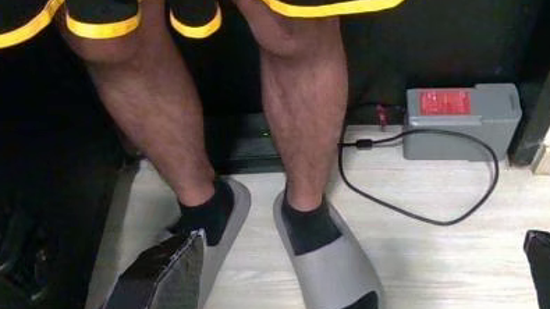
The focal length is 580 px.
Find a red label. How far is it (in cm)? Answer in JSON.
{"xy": [436, 102], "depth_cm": 88.6}
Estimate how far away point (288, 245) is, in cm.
87.7
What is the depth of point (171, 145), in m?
0.715
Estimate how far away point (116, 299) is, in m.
0.083
